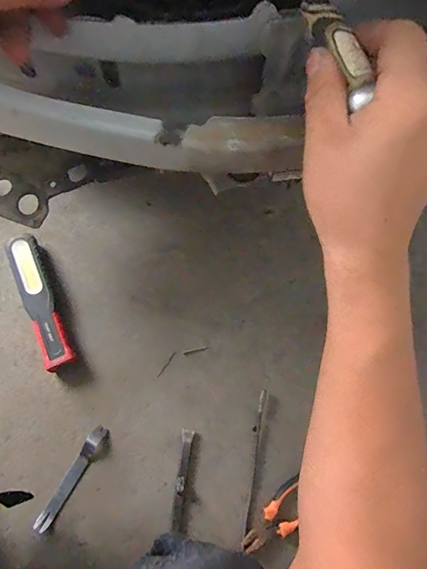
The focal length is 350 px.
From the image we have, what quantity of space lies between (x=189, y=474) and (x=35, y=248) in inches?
20.76

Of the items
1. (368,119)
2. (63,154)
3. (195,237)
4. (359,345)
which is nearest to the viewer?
(368,119)

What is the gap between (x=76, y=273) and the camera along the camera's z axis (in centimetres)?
73.0

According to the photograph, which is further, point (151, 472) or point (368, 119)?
point (151, 472)

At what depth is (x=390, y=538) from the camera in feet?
0.696

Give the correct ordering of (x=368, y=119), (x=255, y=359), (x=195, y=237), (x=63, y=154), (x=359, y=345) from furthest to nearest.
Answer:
(x=195, y=237)
(x=255, y=359)
(x=63, y=154)
(x=359, y=345)
(x=368, y=119)

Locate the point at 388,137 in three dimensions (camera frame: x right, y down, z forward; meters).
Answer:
(0.083, -0.069, 0.166)

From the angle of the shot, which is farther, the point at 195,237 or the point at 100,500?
the point at 195,237

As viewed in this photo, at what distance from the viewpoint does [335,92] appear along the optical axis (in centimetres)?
19.0

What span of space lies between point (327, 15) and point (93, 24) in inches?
6.14

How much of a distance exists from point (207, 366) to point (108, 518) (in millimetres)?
299

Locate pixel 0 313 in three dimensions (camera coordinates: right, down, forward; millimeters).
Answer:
(-428, 59, 709)

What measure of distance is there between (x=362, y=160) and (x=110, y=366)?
614 millimetres

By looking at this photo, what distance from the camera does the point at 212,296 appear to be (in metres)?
0.737

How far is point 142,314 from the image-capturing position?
718 millimetres

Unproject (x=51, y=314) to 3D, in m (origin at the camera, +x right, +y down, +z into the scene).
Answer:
(-0.314, 0.058, 0.682)

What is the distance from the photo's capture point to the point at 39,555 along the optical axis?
561mm

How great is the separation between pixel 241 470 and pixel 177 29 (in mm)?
637

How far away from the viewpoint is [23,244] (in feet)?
2.343

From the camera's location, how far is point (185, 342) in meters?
0.703

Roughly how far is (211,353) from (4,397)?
390 mm

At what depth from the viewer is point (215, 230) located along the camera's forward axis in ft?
2.526

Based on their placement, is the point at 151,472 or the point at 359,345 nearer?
the point at 359,345
